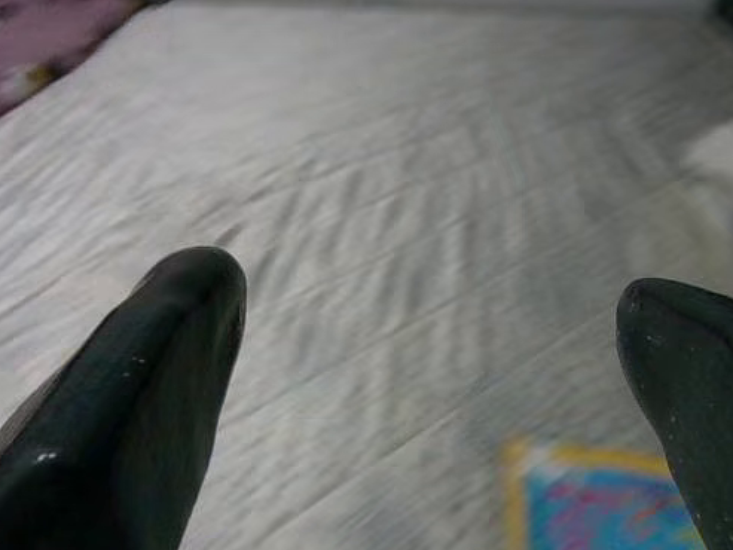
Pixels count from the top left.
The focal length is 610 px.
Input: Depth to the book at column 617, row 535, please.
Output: 42.3 cm
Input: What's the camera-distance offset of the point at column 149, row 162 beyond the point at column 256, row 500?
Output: 40.0 cm
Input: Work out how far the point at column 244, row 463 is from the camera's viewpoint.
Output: 47.8 cm
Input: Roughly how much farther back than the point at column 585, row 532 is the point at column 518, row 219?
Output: 29.6 cm
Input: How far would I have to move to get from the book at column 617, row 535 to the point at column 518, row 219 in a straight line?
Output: 39.0 cm
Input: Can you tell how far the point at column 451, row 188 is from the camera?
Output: 77.7 cm
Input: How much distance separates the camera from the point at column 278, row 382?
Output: 53.8 cm
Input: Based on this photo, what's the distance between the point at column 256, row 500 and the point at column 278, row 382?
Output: 11.0 cm
